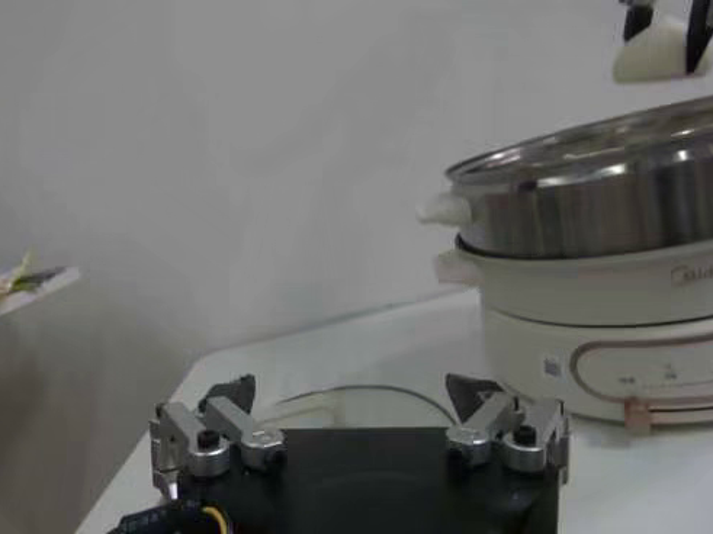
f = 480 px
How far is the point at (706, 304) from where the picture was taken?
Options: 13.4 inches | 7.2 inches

13.4 inches

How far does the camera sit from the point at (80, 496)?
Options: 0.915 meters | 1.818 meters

0.915 meters

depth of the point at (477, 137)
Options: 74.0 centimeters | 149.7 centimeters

74.0 centimeters

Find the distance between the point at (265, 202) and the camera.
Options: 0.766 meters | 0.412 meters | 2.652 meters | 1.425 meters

0.766 meters

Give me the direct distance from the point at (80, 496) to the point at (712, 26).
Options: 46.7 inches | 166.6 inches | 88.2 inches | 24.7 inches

46.7 inches

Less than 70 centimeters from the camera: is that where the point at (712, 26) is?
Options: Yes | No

Yes

